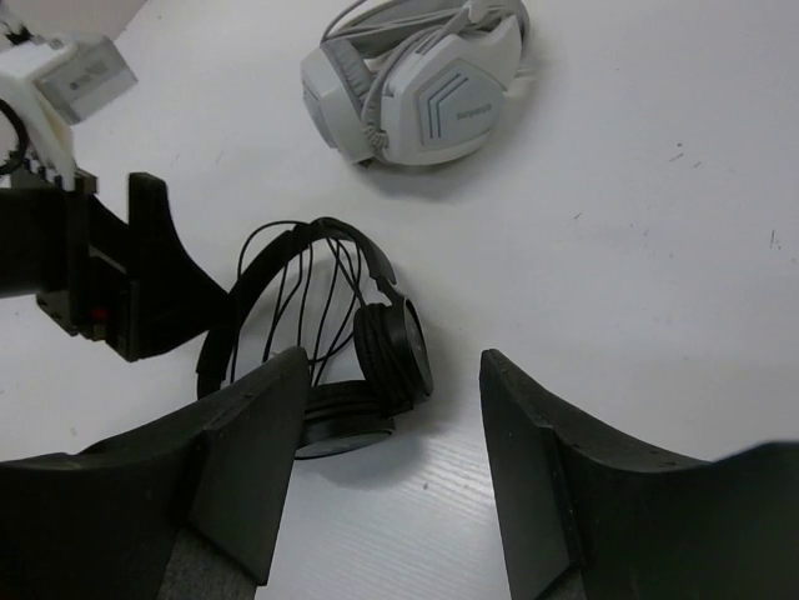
Measured from the fingertips, the headphones at (x=426, y=109) is 9.5 inches away.
